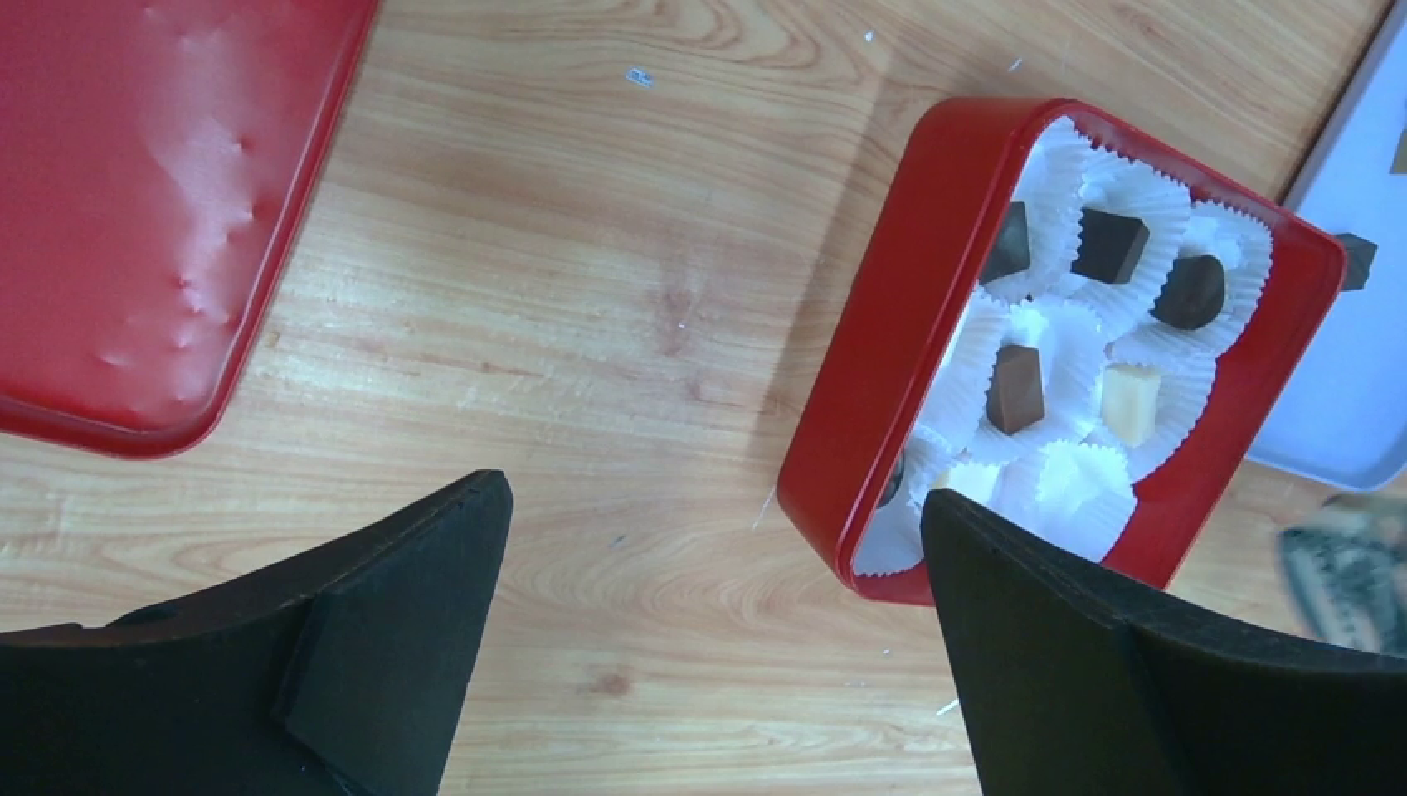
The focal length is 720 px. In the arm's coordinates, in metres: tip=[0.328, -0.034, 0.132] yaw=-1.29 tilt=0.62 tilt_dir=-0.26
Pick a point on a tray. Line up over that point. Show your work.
Tray: pixel (173, 95)
Going straight down, the gripper lands at: (600, 346)
Gap right in the image ≈ -0.113 m
Gap up in the image ≈ 0.080 m
Image right, in the arm's axes = (cos(yaw), sin(yaw)) = (cos(-1.29), sin(-1.29)) = (0.277, -0.961)
Image up, in the arm's axes = (-sin(yaw), cos(yaw)) = (0.961, 0.277)
Move = gap right · image right + gap up · image up = -0.113 · (0.277, -0.961) + 0.080 · (0.961, 0.277) = (0.046, 0.131) m
Target = tip + move = (0.328, -0.034) + (0.046, 0.131) = (0.374, 0.097) m
Distance to move = √(0.046² + 0.131²) = 0.139 m
Lined up before moving (within 0.02 m)? 0.139 ≥ 0.02, so no
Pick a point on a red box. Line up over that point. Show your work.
Red box: pixel (974, 136)
Going straight down, the gripper lands at: (600, 346)
Gap right in the image ≈ 0.118 m
Gap up in the image ≈ 0.073 m
Image right, in the arm's axes = (cos(yaw), sin(yaw)) = (cos(-1.29), sin(-1.29)) = (0.277, -0.961)
Image up, in the arm's axes = (-sin(yaw), cos(yaw)) = (0.961, 0.277)
Move = gap right · image right + gap up · image up = 0.118 · (0.277, -0.961) + 0.073 · (0.961, 0.277) = (0.103, -0.093) m
Target = tip + move = (0.328, -0.034) + (0.103, -0.093) = (0.431, -0.127) m
Distance to move = √(0.103² + (-0.093)²) = 0.139 m
Lined up before moving (within 0.02 m)? 0.139 ≥ 0.02, so no
